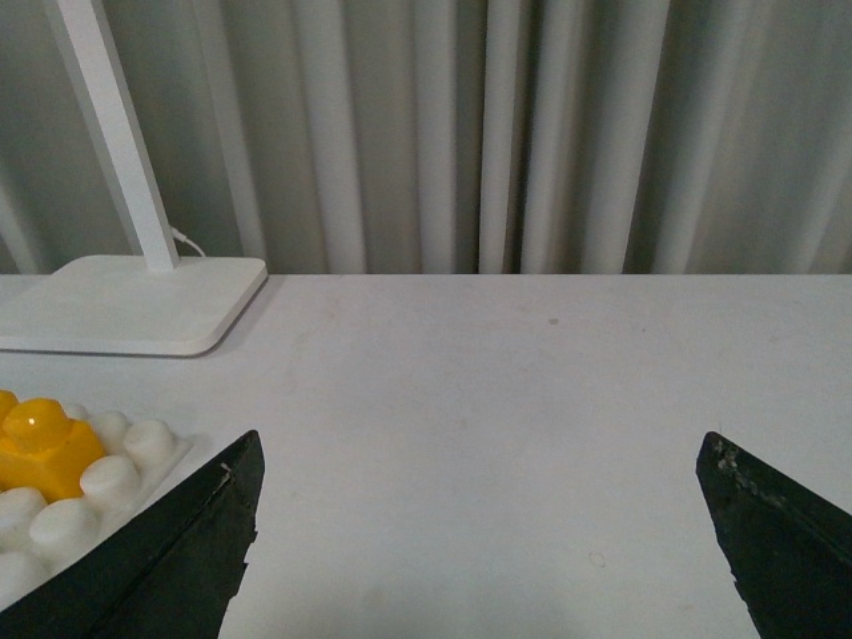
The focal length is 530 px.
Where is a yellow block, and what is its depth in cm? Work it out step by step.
Location: (48, 449)
Endpoints: (39, 490), (61, 408)
Size in pixels = √((61 - 39)² + (490 - 408)²) = 85 px
Physical size ≈ 4.6 cm
Distance from the camera = focal length · physical size / size in pixels = 530 · 4.6 / 85 = 28.7 cm
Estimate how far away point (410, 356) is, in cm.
43.1
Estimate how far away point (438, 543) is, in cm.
28.0
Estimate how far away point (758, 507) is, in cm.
8.3
